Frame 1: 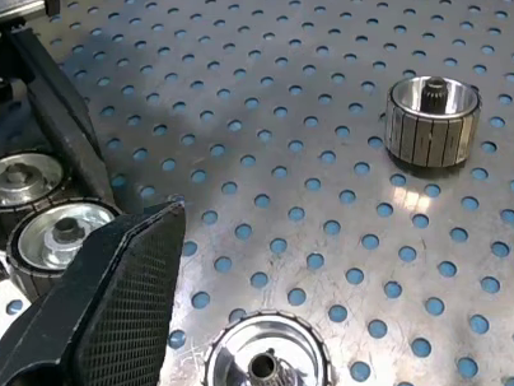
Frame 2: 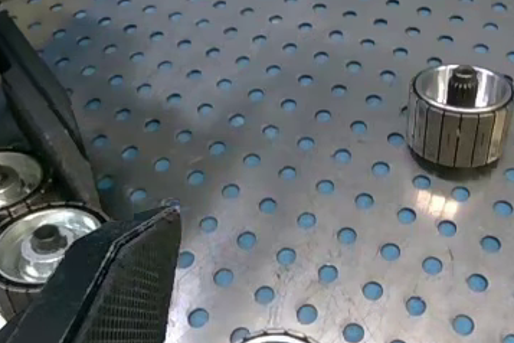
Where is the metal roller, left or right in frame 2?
Right.
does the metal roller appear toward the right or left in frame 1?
Right.
